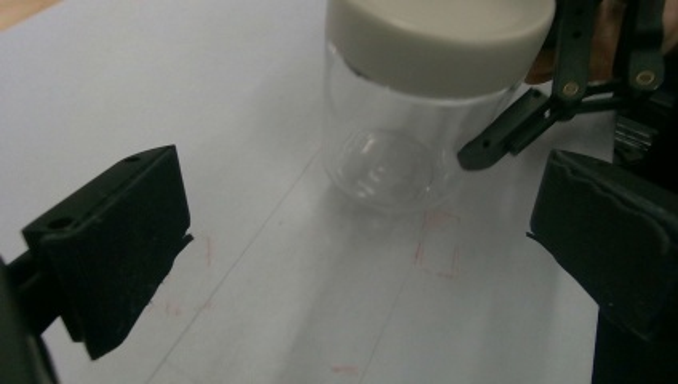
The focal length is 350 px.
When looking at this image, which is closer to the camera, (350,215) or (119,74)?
(350,215)

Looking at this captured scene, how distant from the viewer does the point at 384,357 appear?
18.6 centimetres

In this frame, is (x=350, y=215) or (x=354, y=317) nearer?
(x=354, y=317)

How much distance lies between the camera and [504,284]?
0.696 feet

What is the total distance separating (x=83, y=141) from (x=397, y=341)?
253 mm

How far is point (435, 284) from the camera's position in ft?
0.684

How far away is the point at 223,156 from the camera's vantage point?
24.8 centimetres

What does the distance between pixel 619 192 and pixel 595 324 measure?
0.184 m

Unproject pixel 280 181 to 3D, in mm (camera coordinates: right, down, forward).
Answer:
(-40, -7, 239)

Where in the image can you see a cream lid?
[440,37]

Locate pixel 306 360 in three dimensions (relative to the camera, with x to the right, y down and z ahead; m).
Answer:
(-0.017, 0.088, 0.181)

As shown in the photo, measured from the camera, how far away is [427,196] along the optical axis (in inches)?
9.48

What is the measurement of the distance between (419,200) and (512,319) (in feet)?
0.296

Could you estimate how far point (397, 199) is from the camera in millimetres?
238

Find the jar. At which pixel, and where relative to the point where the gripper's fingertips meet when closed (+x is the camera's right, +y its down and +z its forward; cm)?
[392, 151], offset (3.5, -2.6, 15.2)

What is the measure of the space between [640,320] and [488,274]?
0.159m

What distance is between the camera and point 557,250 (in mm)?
81

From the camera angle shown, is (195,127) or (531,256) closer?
(531,256)

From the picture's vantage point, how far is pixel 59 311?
2.28 inches
